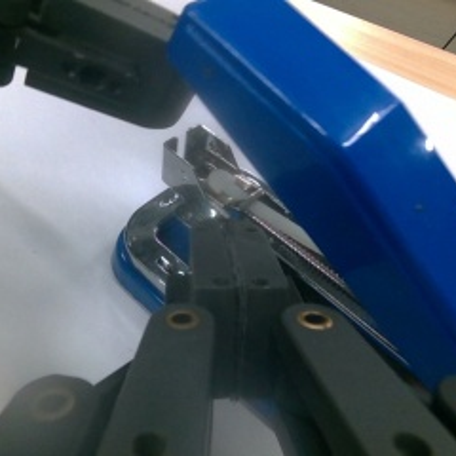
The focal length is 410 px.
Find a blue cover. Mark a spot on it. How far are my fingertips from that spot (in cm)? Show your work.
Where the fingertips would meet: at (218, 251), depth ≈ 11.2 cm
Blue cover: at (329, 137), depth ≈ 7.1 cm
Forward = object depth - fingertip depth = 7.1 - 11.2 = -4.1 cm
Right of the fingertips ≈ 1.6 cm
Down from the fingertips ≈ -2.2 cm
Distance = sqrt(forward^2 + right^2 + down^2) = sqrt((-4.1)^2 + 1.6^2 + (-2.2)^2) = 4.9 cm
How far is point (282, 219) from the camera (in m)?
0.106
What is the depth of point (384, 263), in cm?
7.7
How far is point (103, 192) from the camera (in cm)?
15.5
